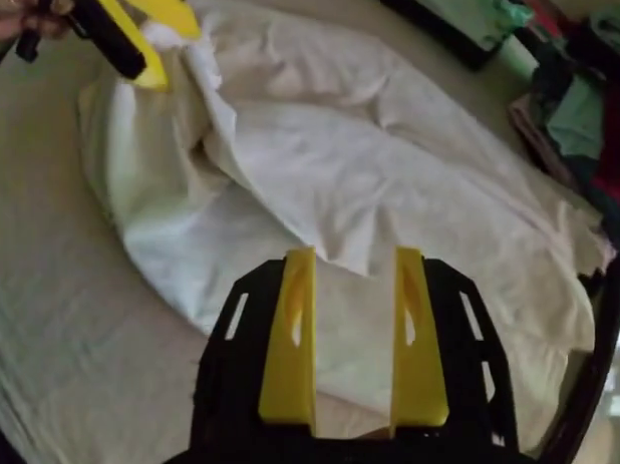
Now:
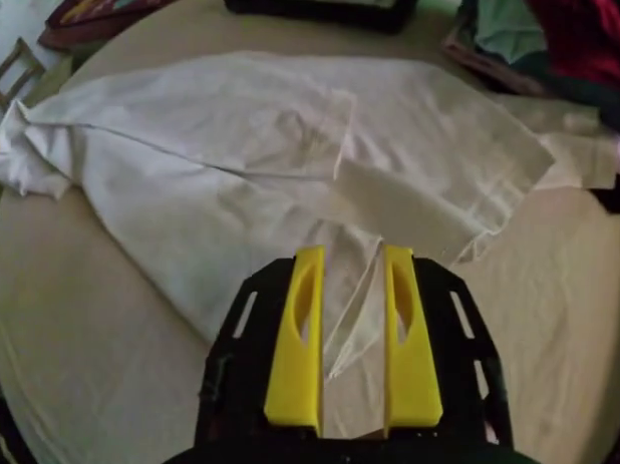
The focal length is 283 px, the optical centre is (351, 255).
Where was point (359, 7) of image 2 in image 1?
[461, 36]
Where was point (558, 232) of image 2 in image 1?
[541, 298]
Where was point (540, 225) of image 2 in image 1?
[532, 290]
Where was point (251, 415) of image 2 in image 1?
on the gripper
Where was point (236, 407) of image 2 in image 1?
on the gripper
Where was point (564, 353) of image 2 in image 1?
[519, 392]
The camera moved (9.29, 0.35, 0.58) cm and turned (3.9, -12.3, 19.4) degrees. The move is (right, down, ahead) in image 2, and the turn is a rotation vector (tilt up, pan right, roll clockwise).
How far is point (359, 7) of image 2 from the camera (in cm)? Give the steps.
In image 1: (461, 36)
Lens distortion: too large to triangulate
Estimated depth ≈ 28.8 cm
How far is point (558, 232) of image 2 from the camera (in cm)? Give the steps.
In image 1: (541, 298)
Lens distortion: too large to triangulate
Estimated depth ≈ 23.1 cm
